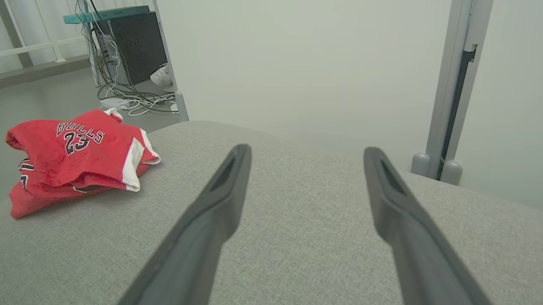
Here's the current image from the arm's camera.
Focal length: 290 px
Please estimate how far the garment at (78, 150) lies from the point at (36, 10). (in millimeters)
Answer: ~2697 mm
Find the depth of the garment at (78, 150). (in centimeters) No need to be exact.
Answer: ~39 cm
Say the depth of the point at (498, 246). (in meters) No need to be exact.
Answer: ~0.26 m
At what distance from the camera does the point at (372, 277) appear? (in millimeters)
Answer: ~252 mm
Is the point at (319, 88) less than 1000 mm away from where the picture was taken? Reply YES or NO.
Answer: YES
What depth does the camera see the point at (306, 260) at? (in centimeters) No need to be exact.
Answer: ~28 cm
